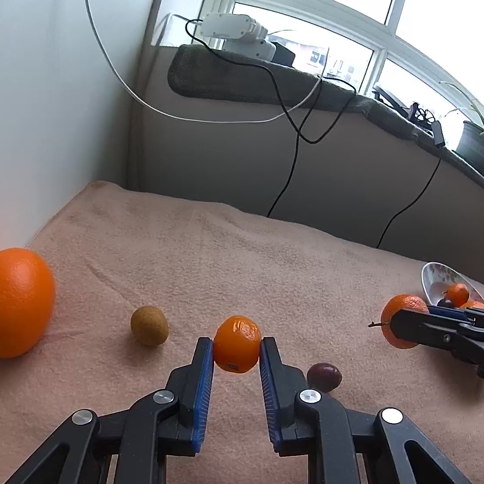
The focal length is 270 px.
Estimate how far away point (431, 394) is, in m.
0.185
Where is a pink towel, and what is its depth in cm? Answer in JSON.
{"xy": [118, 250], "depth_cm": 22.3}
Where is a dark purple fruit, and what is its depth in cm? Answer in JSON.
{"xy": [323, 375], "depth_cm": 16.6}
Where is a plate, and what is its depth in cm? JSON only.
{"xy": [438, 276], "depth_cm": 30.0}
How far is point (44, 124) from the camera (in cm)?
15.8
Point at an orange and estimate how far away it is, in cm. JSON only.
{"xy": [238, 337], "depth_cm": 11.7}
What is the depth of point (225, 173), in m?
0.421
